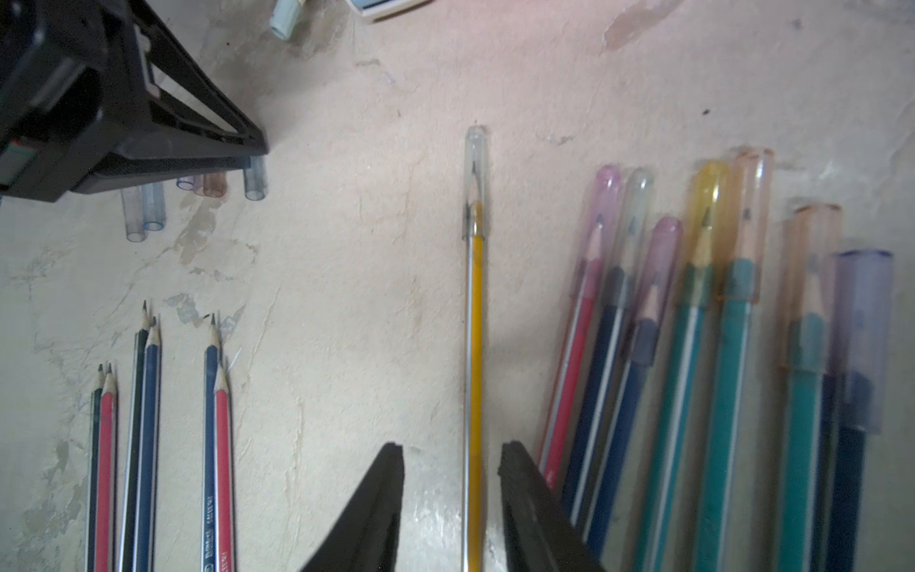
what in-plane offset gets the end effector aligned with the capped yellow pencil at pixel (x=476, y=372) in the wrist cam view
Give it in inches.
-> right: 0.3in / up: 0.1in
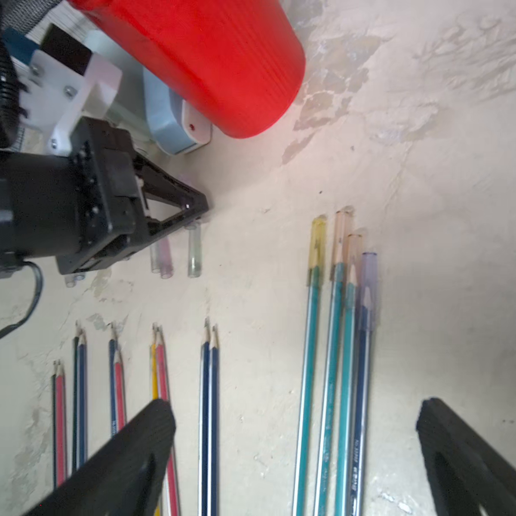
what in-plane offset gets the end effector aligned with the red cup at pixel (x=209, y=58) in the wrist cam view
Options: right: 2.5in / up: 4.4in | left: 2.5in / up: 4.4in | left: 2.5in / down: 4.4in | right: 2.5in / down: 4.4in
-> left: 2.5in / up: 4.4in
